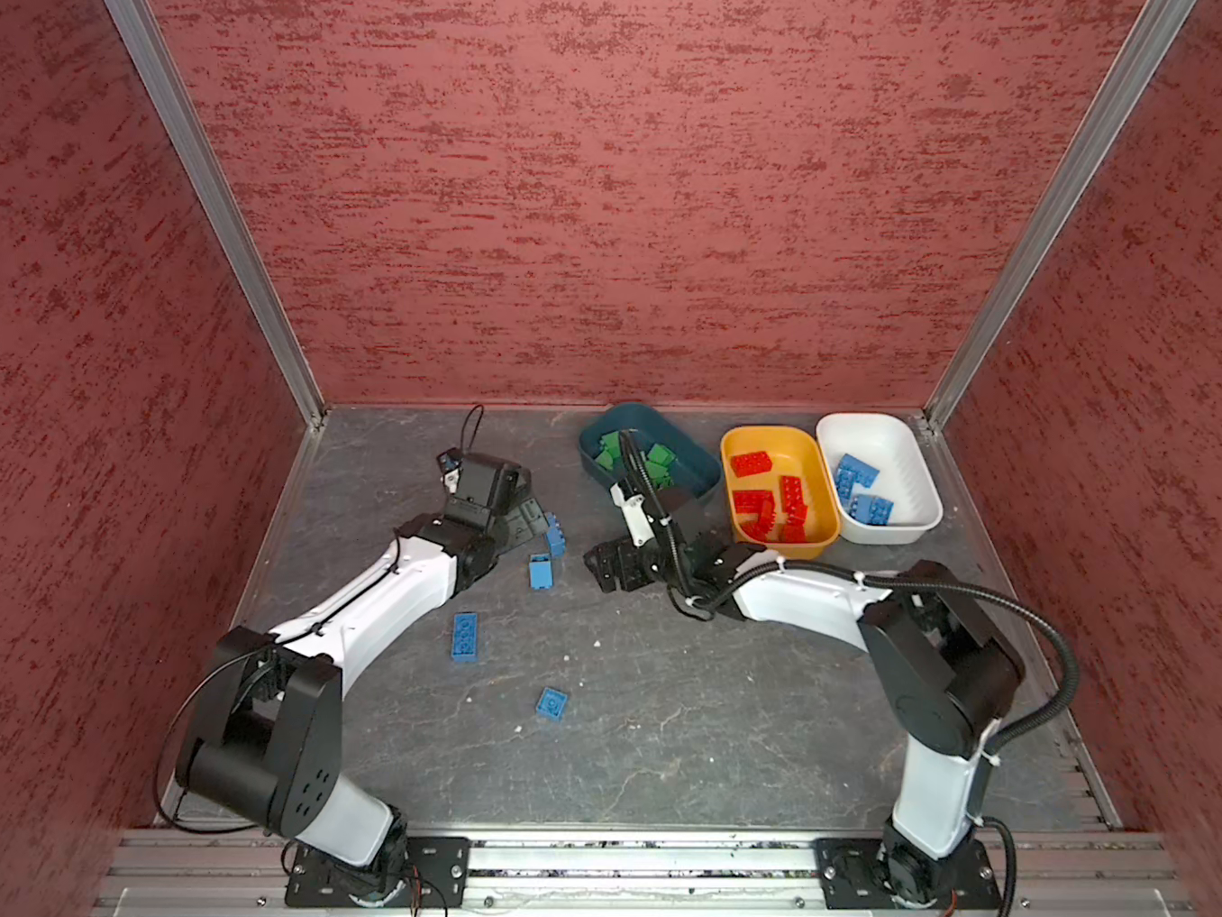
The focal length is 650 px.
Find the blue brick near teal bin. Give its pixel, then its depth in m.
(466, 627), 0.940 m
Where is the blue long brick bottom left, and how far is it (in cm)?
(551, 702), 87.5 cm
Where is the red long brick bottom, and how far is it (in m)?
(754, 463), 1.127 m
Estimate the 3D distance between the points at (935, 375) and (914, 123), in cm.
49.7
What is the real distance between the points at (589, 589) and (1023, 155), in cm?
86.6
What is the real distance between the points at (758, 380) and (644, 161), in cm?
47.5
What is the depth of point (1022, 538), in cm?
103.7
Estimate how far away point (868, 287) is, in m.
1.061
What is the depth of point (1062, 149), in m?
0.894
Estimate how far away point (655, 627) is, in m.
0.963
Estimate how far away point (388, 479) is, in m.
1.143
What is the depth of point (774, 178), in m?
0.917
